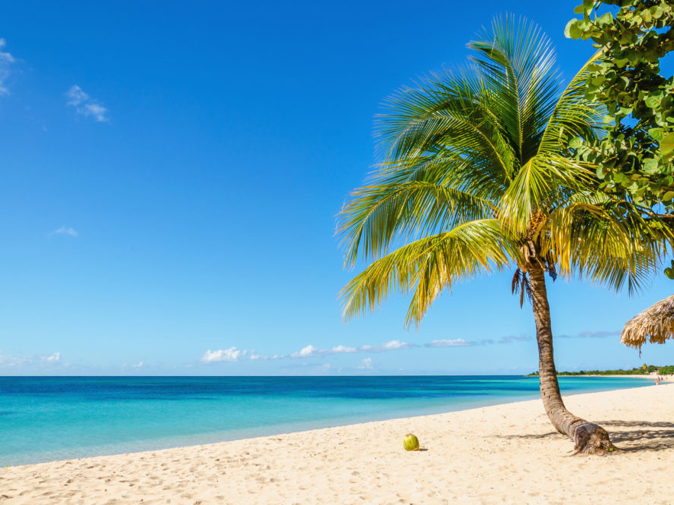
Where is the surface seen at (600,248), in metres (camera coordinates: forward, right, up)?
(6.19, 3.50, 0.06)

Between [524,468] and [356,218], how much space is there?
388cm

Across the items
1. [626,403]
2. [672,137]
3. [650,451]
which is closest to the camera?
[672,137]

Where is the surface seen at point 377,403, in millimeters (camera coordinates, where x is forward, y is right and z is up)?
(25114, 2205, -8296)

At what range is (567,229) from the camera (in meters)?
5.63

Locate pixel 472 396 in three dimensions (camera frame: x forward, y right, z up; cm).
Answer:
(3292, 963, -1027)

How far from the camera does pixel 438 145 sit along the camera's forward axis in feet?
23.4

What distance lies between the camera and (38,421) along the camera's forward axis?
1754 centimetres

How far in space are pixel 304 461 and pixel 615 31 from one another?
6.27 m

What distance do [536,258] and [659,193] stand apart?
416 cm

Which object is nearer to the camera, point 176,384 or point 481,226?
point 481,226

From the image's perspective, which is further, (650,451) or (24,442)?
(24,442)

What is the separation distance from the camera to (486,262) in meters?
6.09

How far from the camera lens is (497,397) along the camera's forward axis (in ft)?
98.4

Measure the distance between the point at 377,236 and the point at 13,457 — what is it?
933 cm

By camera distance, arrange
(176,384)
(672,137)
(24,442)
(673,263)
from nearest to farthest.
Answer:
1. (672,137)
2. (673,263)
3. (24,442)
4. (176,384)

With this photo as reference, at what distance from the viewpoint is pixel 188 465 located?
6443 mm

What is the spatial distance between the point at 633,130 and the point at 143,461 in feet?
24.1

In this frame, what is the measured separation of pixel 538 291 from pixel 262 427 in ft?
34.4

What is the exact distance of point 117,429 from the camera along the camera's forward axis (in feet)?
48.6

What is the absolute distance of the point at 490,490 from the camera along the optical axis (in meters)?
4.74

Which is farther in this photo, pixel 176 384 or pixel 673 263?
pixel 176 384

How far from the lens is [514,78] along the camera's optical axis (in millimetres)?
6675
